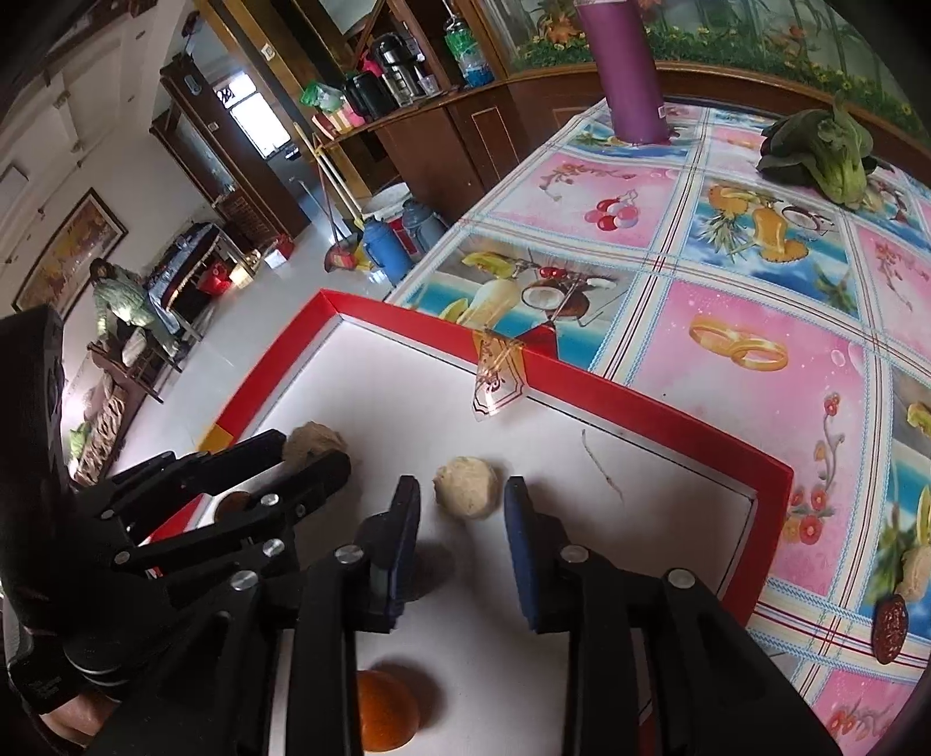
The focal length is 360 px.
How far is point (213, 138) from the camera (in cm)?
199.1
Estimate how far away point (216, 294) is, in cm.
312.2
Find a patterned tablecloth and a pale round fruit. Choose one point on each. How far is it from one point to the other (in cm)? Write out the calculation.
Patterned tablecloth: at (757, 291), depth ≈ 13.8 cm
Pale round fruit: at (467, 486), depth ≈ 12.5 cm
Offset in the image plane ≈ 18.0 cm
Depth offset = 13.8 - 12.5 = 1.3 cm
Distance = √(offset in the image plane² + depth offset²) = √(18.0² + 1.3²) = 18.0 cm
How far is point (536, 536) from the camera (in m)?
0.09
